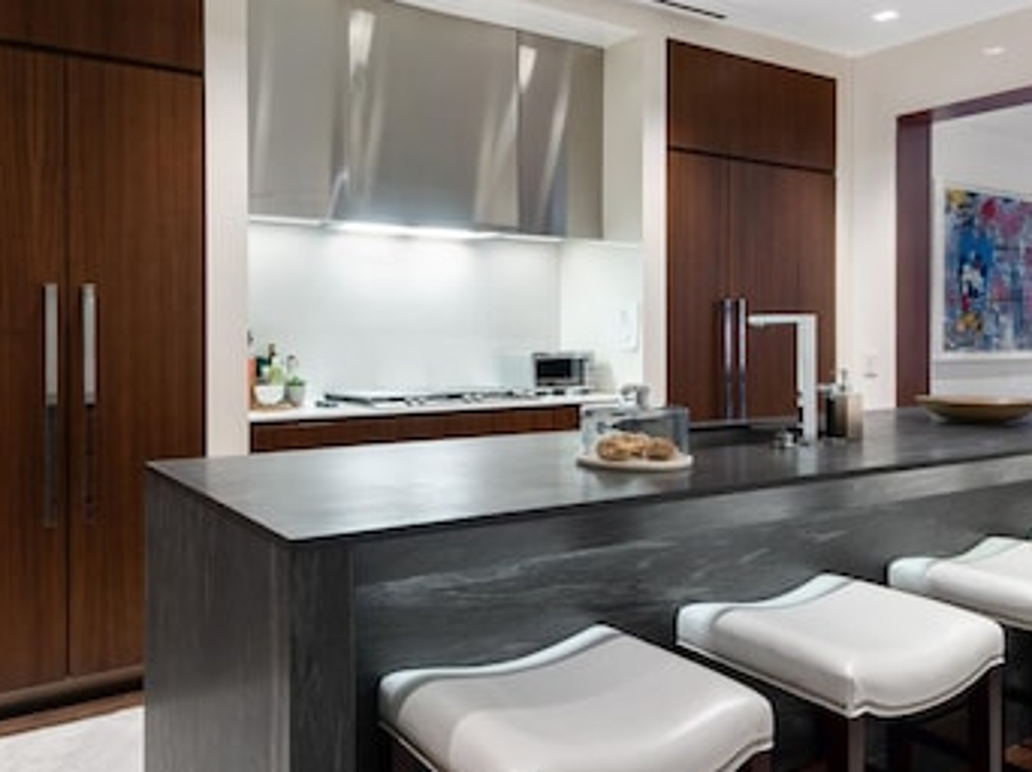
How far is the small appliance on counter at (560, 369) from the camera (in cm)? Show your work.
Opposite edges: (531, 371), (590, 371)
Real span: about 28.8 cm
Span in the image = 590 - 531 = 59 px
Focal length: about 940 px
Depth = focal length * real span / span in the image = 940 * 28.8 / 59 = 458.8 cm
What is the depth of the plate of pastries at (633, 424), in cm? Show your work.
Opposite edges: (579, 429), (690, 429)
Real span: about 23.1 cm
Span in the image = 690 - 579 = 111 px
Depth = focal length * real span / span in the image = 940 * 23.1 / 111 = 195.6 cm
